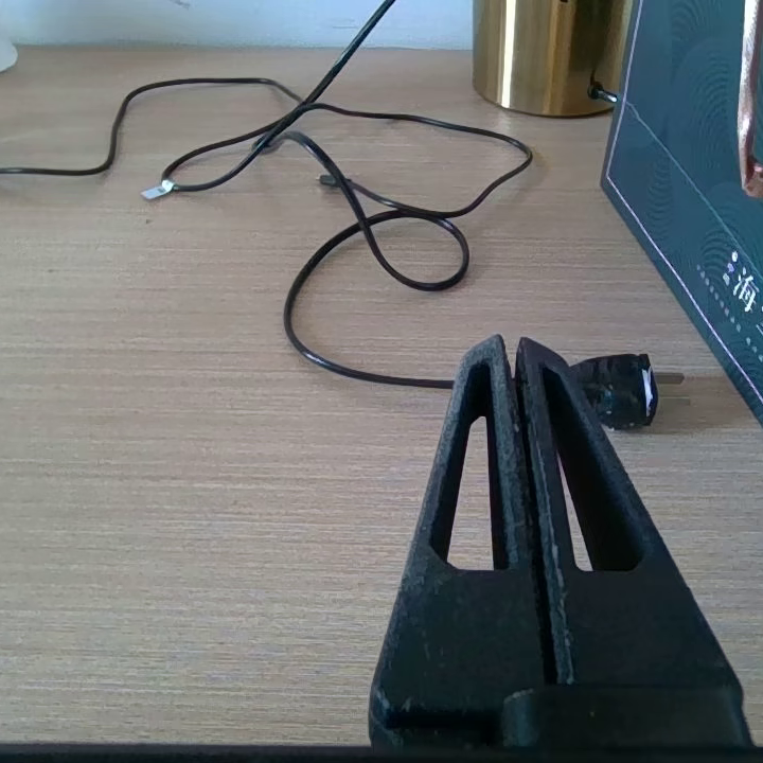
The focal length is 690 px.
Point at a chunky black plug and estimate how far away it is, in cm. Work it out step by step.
Location: (622, 390)
Endpoints: (609, 355), (628, 431)
Size in pixels = √((628 − 609)² + (431 − 355)²) = 78 px
Actual size ≈ 3.2 cm
Distance from the camera = focal length × actual size ÷ size in pixels = 690 × 3.2 ÷ 78 = 28.3 cm
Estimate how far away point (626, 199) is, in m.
0.367
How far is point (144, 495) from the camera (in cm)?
26.7
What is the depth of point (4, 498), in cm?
26.7
